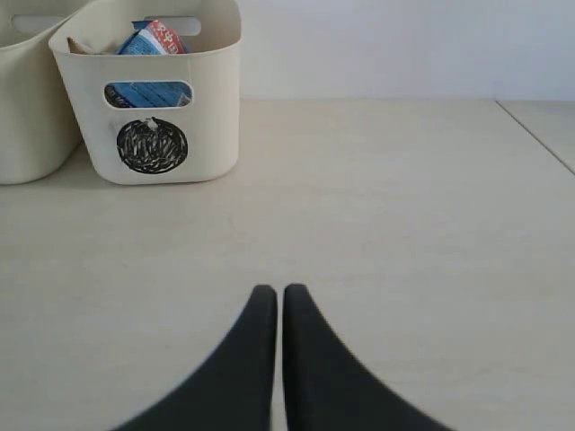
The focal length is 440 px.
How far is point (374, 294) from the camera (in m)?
0.353
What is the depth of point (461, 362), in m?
0.304
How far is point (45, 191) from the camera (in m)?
0.463
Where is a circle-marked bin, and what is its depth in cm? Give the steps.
Pixel: (189, 144)
Edges: (68, 92), (239, 92)
Size in the image = 239 − 68 = 171 px
Real size ≈ 15.8 cm
Depth = focal length × real size / size in the image = 440 × 15.8 / 171 = 40.7 cm
